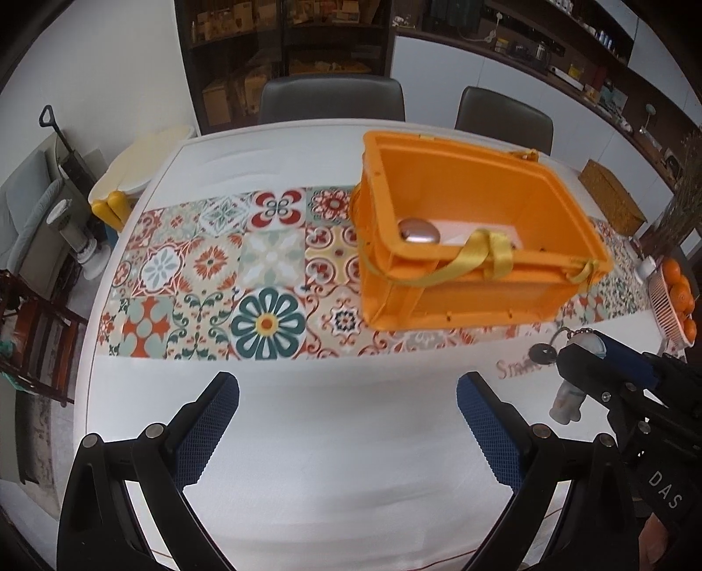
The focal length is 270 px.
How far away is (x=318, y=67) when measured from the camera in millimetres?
856

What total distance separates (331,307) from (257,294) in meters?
0.10

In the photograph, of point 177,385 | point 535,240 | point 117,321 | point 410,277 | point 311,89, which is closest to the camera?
point 410,277

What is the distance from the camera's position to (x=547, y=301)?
11.24 inches

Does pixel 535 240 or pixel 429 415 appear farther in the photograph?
pixel 535 240

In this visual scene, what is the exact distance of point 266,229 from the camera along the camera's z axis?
1.244 feet

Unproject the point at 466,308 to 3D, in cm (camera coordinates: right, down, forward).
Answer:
(13.8, 1.1, 29.3)

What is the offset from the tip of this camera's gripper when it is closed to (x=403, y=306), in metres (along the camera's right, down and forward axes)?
(0.056, -0.027, 0.137)

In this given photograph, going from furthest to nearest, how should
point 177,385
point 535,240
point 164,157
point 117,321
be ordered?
point 164,157
point 535,240
point 117,321
point 177,385

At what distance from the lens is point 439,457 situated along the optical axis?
240mm

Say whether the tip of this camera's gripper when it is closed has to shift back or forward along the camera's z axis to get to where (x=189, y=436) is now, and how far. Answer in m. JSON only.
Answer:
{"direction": "back", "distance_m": 0.063}

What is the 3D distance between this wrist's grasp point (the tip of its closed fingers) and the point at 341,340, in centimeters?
17.2

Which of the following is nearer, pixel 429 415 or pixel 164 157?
pixel 429 415

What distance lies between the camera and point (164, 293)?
31.8cm

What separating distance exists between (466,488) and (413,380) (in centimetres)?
14.5

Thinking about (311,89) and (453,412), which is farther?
(311,89)

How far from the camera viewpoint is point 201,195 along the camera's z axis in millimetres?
420

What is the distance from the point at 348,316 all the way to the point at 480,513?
0.944 ft

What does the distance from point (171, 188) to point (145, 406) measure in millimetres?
421

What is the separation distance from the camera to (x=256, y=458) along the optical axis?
0.23 m

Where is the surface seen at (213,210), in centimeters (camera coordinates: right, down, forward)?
(-22.7, -15.0, 39.9)

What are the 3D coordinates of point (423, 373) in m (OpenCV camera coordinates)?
(0.084, 0.084, 0.286)

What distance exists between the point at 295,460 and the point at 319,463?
0.02m

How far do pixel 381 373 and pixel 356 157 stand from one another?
1.351 feet

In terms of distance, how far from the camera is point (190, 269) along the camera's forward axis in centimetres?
33.9

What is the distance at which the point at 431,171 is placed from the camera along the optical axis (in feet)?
1.00

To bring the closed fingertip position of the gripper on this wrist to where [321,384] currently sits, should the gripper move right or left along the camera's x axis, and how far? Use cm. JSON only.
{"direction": "left", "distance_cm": 2.7}
